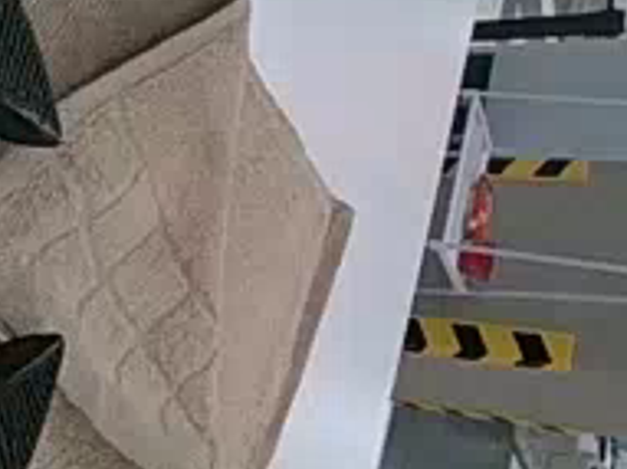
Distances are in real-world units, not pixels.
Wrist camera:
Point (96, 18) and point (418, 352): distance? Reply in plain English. Looks like 212 cm.
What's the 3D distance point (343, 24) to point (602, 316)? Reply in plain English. Somewhere around 185 cm.
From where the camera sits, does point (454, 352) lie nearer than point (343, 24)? nope
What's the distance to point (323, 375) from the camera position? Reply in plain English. About 45 cm.
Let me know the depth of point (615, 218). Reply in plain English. 222 cm from the camera.
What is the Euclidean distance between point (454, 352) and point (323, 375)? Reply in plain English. They're about 185 cm apart.
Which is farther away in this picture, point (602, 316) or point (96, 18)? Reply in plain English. Point (602, 316) is more distant.
